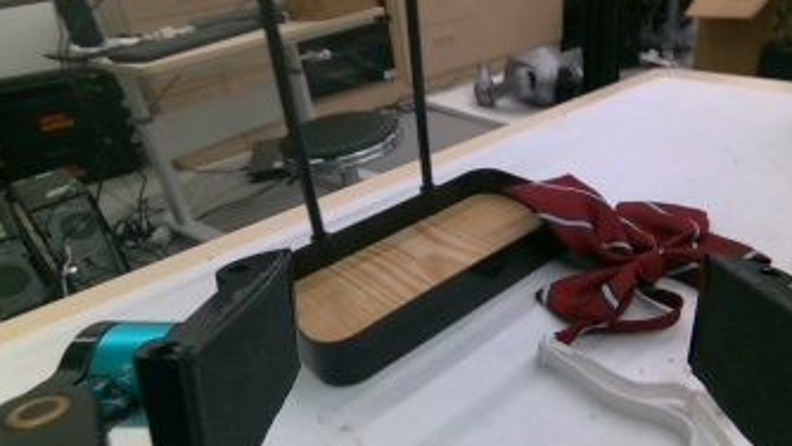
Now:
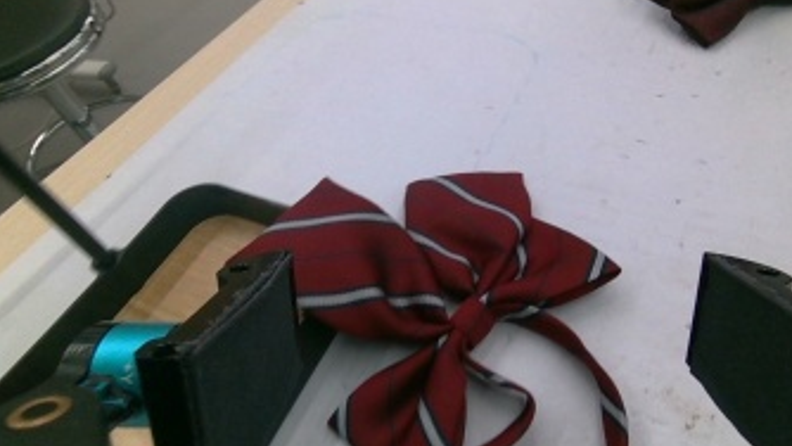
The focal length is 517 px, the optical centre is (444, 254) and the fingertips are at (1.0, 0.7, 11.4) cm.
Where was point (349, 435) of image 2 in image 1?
[548, 301]
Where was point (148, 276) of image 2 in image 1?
[444, 208]
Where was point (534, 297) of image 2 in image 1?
[698, 259]
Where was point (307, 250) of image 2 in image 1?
[552, 197]
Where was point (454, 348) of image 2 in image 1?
[633, 269]
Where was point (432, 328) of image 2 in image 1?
[621, 257]
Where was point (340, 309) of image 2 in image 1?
[565, 227]
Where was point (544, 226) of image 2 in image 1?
[716, 237]
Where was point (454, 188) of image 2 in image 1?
[653, 206]
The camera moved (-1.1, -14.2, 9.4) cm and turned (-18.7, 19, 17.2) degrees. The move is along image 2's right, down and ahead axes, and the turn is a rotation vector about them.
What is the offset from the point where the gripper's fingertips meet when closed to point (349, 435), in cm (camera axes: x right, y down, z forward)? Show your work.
Match in image 1: (548, 301)
Lens distortion: small
With the camera's turn undone = (548, 301) rotated by (18.7, -19, -17.2) degrees = (360, 124)
Shift in y = 124 - 435 = -311 px
Pixels from centre = 124 - 254 = -130 px
Depth = (focal length * move down - pixels from centre * move ahead) / shift = (517 * (-14.2) - (-130) * 9.4) / (-311) = (-7341.4 - (-1222)) / (-311) = -6119.4 / (-311) = 19.7 cm
Right of the camera = (x - centre x) * depth / focal length = (349 - 444) * 19.7 / 517 = -3.6 cm
Down from the camera = (y - centre y) * depth / focal length = (435 - 254) * 19.7 / 517 = 6.9 cm
From the fingertips = (right, down, depth) - fingertips = (-3.6, 6.9, 19.7) - (1.0, 0.7, 11.4) = (-4.6, 6.2, 8.3) cm
Would the fingertips close on that exact spot? no
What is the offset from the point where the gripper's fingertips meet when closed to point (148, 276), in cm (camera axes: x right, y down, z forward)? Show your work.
Match in image 1: (444, 208)
Lens distortion: small
With the camera's turn undone = (444, 208) rotated by (18.7, -19, -17.2) degrees = (214, 49)
Shift in y = 49 - 276 = -227 px
Pixels from centre = 49 - 254 = -205 px
Depth = (focal length * move down - pixels from centre * move ahead) / shift = (517 * (-14.2) - (-205) * 9.4) / (-227) = (-7341.4 - (-1927)) / (-227) = -5414.4 / (-227) = 23.9 cm
Right of the camera ≈ -13.9 cm
Down from the camera ≈ 1.0 cm
From the fingertips = (right, down, depth) - fingertips = (-13.9, 1.0, 23.9) - (1.0, 0.7, 11.4) = (-14.9, 0.3, 12.5) cm
Would the fingertips close on that exact spot? no
